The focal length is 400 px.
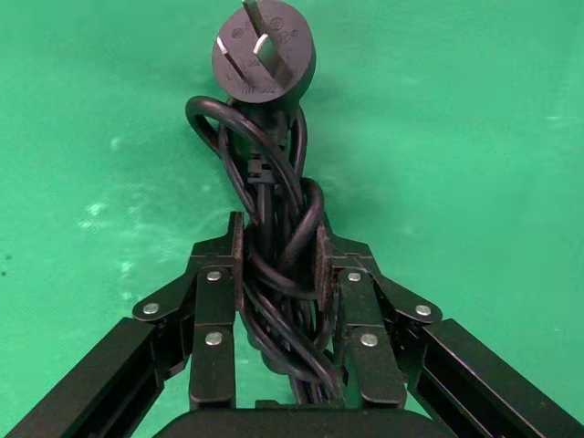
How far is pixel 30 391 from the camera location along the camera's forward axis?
0.198m

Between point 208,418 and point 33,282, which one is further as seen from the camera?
point 33,282

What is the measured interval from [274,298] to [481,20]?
156 mm

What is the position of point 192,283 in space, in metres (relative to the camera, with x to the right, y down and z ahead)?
(-0.031, 0.020, 0.119)

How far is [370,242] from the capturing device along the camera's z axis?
200mm

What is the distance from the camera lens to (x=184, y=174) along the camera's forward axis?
18.6 centimetres

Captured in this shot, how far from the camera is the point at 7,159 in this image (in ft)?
0.577

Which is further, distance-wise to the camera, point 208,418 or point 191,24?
point 191,24

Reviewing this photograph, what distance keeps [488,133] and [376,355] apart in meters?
0.144

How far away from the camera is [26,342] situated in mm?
192

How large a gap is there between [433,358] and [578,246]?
151mm

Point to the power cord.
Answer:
(270, 196)

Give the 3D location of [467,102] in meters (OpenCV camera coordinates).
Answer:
(0.081, -0.054, 0.192)

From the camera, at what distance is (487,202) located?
202 millimetres

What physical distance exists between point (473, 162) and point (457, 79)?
0.129ft

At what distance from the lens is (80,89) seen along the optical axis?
174 millimetres

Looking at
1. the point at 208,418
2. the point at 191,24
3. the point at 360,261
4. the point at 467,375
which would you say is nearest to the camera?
the point at 208,418

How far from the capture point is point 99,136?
17.8 cm
